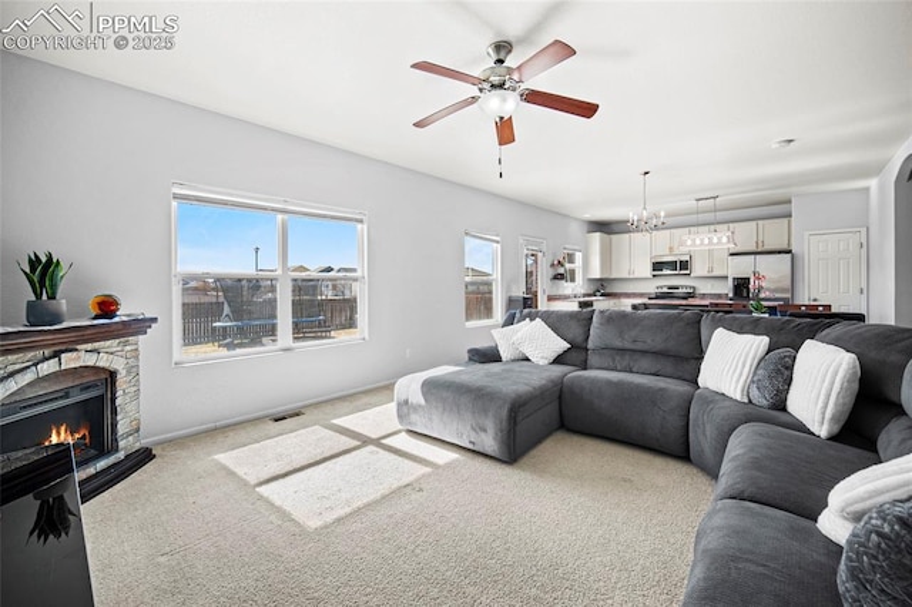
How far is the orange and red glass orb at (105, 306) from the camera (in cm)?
253.5
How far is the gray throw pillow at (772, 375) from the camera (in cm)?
229.1
